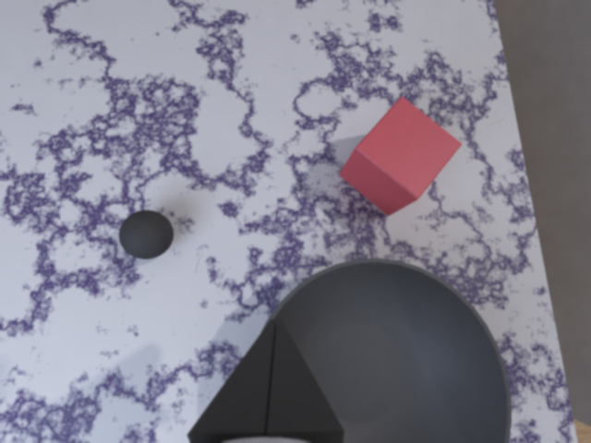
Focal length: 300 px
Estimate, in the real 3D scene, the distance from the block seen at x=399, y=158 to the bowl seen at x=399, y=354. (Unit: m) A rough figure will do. Around 0.16 metres, point to point.
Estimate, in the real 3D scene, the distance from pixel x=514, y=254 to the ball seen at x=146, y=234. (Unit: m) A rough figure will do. Around 0.32 metres, point to point.
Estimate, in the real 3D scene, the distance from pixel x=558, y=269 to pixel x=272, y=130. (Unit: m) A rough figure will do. Around 0.67 metres, point to point.
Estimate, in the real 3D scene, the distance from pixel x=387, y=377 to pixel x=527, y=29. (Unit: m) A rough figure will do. Around 0.83 metres, point to point.
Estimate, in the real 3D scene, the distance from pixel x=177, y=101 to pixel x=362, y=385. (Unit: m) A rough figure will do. Around 0.31 metres, point to point.
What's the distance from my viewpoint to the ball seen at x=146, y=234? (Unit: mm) 221 millimetres, roughly.
